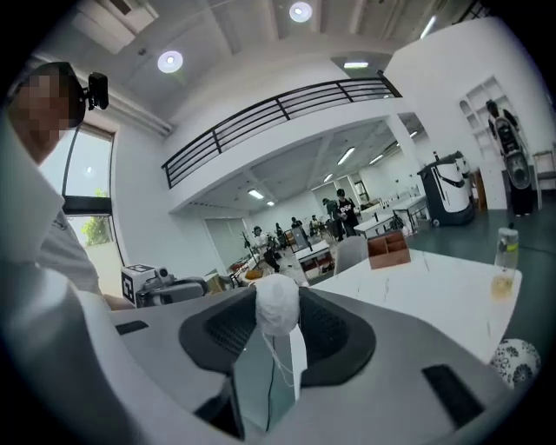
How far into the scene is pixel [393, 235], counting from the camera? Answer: 55 cm
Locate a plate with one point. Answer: not in this picture
